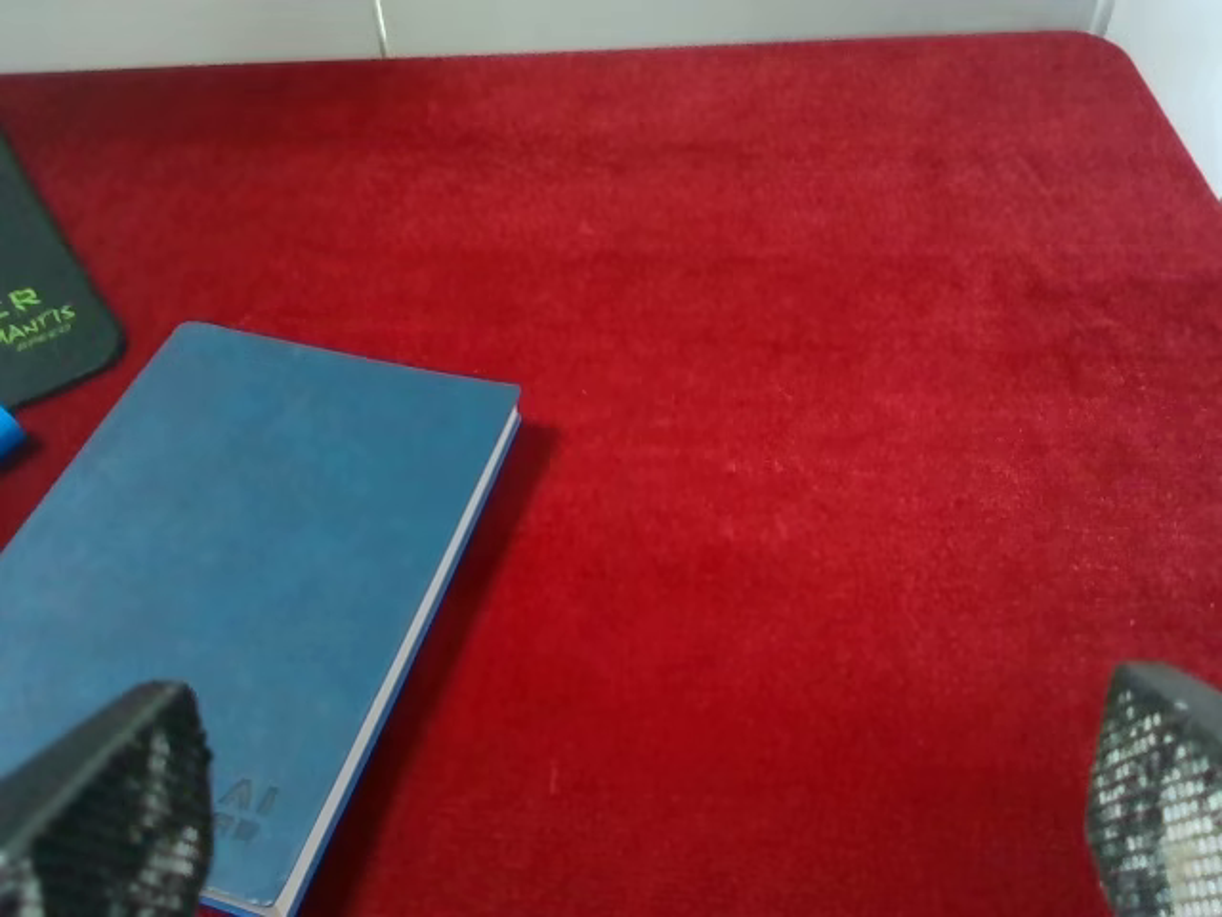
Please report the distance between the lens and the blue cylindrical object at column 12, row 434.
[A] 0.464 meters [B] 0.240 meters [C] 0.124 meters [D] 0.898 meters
A
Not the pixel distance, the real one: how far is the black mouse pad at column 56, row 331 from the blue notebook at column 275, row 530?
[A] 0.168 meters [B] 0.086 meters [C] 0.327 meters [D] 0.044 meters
A
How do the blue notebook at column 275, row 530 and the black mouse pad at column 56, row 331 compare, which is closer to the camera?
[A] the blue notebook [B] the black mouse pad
A
